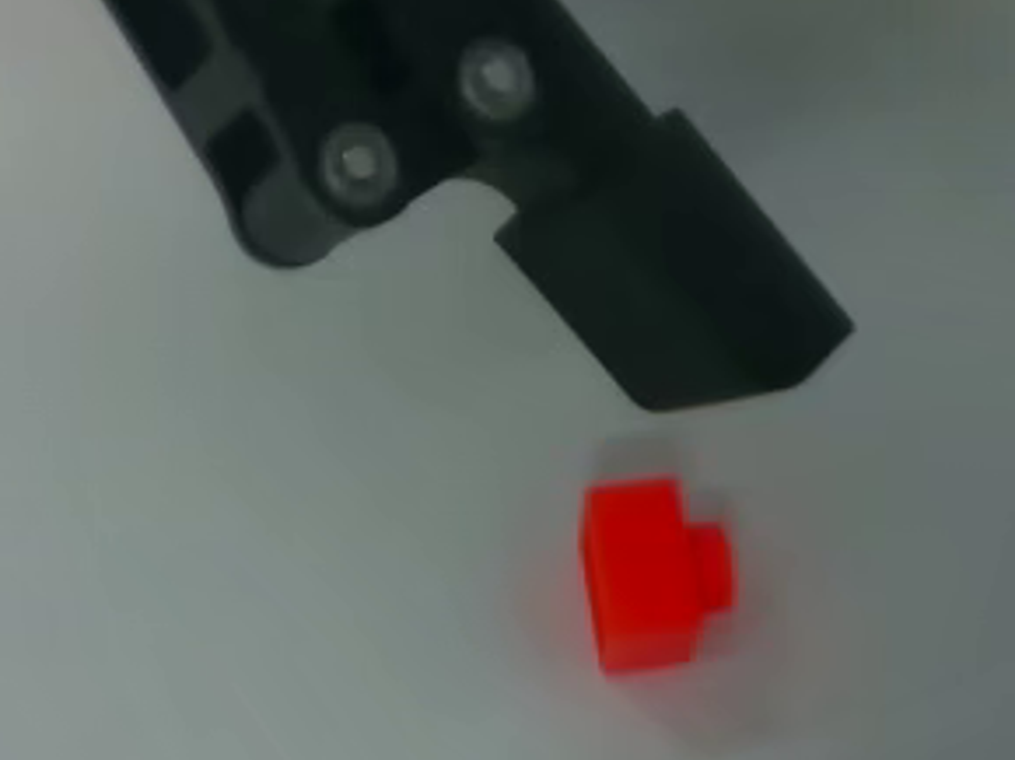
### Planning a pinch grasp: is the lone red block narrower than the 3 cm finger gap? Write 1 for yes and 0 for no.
1

